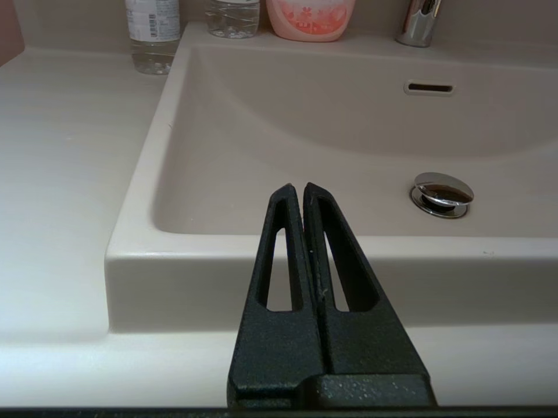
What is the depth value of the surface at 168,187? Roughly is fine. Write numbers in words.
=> twenty-two centimetres
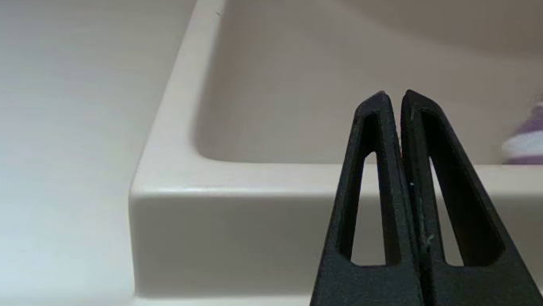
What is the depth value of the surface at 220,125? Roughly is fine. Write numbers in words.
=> twenty-two centimetres
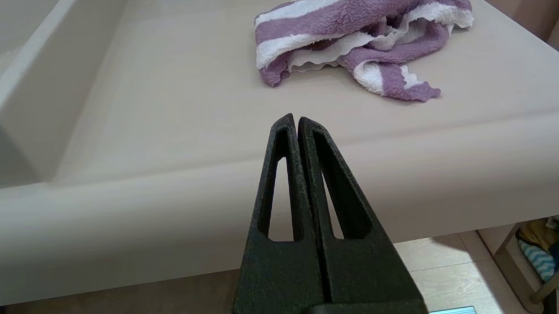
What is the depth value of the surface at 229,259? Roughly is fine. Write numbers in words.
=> twenty-four centimetres
